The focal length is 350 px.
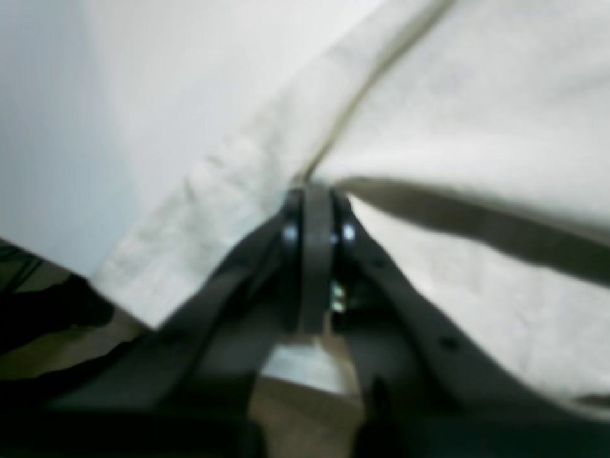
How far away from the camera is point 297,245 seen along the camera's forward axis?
95 millimetres

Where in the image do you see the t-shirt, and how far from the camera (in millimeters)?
(531, 126), 100 millimeters

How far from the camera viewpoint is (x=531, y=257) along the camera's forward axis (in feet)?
0.337

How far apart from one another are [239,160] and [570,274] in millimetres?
107

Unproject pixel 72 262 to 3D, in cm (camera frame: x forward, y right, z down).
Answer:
(12.7, -8.5, 1.2)

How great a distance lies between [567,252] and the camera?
0.100 m

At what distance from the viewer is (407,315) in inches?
2.70

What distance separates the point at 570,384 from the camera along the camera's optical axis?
3.92 inches

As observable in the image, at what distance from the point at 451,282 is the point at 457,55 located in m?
0.068

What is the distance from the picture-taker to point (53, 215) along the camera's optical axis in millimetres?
127

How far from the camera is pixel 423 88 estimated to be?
10.4 cm

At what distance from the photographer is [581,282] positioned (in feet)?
0.326

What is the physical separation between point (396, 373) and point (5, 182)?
151 mm

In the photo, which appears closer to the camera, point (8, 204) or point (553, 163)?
point (553, 163)

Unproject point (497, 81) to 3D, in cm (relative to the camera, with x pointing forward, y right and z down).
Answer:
(9.9, 5.6, -4.3)

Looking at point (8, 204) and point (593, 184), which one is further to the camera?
point (8, 204)

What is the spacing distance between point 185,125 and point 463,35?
89mm

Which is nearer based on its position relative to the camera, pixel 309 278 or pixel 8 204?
pixel 309 278
